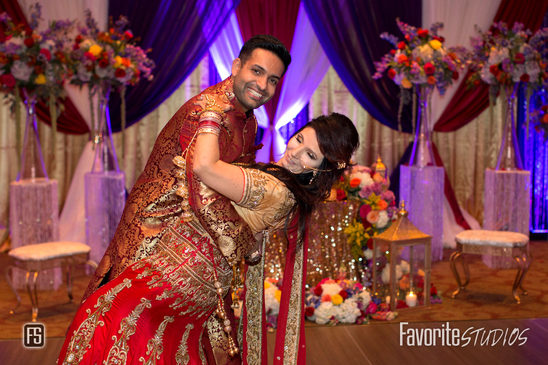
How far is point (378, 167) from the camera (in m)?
4.754
